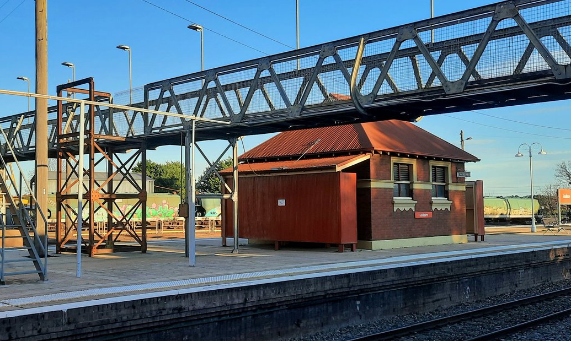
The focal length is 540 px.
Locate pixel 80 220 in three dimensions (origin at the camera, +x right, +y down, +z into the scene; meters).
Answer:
(-4.53, 1.10, 12.00)

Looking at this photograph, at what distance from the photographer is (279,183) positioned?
63.5 feet

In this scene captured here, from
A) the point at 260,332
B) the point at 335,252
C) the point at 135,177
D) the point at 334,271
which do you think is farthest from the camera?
the point at 135,177

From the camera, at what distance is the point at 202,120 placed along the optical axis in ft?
48.1

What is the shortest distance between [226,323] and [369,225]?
9.94 meters

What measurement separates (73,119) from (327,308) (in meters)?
13.8

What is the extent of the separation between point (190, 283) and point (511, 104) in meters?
7.70

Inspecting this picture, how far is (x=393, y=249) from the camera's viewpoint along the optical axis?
62.0 ft

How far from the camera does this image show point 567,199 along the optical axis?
36082 millimetres

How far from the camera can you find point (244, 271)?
12.2 m

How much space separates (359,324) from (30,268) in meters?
8.07

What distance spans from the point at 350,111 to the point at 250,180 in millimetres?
8388

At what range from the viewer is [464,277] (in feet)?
48.3

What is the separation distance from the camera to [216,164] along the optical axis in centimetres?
1635

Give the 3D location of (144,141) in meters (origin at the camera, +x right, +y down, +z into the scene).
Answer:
(-4.57, -0.95, 17.67)

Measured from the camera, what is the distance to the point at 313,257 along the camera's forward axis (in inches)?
629

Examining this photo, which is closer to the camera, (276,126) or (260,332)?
(260,332)

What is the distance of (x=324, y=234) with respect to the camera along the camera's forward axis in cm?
1806

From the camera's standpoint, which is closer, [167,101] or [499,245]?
[167,101]

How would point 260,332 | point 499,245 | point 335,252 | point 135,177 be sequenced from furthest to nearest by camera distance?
point 135,177, point 499,245, point 335,252, point 260,332

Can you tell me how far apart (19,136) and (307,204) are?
12753 millimetres

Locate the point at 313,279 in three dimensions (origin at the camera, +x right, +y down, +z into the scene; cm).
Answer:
(56, 220, 1092)

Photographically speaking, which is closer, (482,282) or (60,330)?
(60,330)
